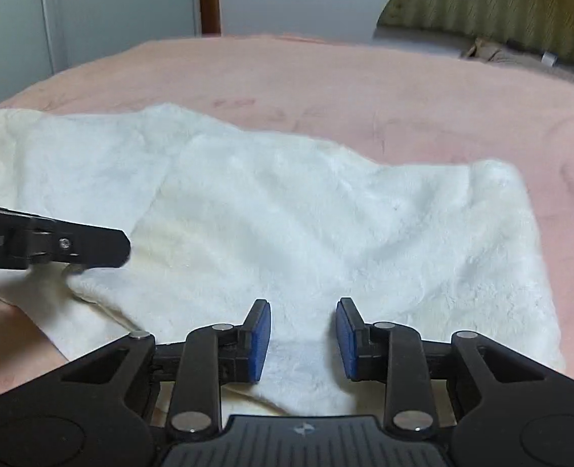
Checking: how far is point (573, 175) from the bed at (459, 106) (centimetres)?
Around 20.1 centimetres.

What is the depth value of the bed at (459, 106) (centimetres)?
Estimated at 47.1 centimetres.

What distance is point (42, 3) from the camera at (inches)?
Around 29.8 inches.

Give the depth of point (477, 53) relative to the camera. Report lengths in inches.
The camera is 41.9 inches from point (477, 53).

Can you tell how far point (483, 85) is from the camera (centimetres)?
Close to 54.3 centimetres.

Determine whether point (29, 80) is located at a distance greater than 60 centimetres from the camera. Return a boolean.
True

